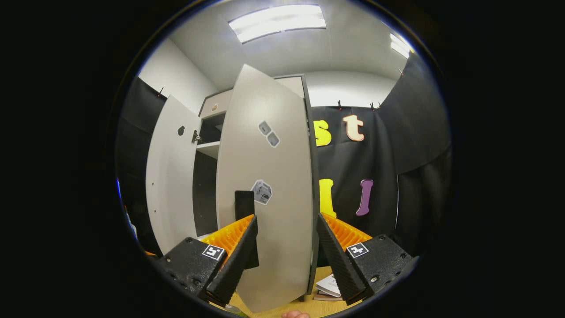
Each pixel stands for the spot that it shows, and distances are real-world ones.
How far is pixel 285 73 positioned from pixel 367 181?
1.54 m

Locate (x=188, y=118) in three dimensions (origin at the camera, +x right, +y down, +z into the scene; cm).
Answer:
(-37.7, -23.1, 38.4)

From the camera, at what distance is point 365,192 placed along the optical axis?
740 millimetres

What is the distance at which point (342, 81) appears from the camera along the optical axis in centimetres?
94.8

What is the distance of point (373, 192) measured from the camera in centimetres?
73.1

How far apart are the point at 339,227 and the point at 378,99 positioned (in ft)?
4.69

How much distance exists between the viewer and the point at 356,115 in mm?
832

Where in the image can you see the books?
(329, 287)

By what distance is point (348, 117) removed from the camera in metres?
0.84

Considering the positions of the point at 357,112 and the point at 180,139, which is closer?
the point at 180,139

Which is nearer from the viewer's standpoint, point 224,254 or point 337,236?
point 224,254

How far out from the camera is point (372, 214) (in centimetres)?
70.8

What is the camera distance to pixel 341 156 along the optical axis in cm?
79.5

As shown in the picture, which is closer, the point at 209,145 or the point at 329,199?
the point at 209,145

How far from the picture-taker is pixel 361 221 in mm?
714

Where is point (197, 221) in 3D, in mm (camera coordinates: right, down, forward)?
(-374, 259, 449)

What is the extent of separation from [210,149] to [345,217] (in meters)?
0.86

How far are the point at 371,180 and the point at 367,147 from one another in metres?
0.26
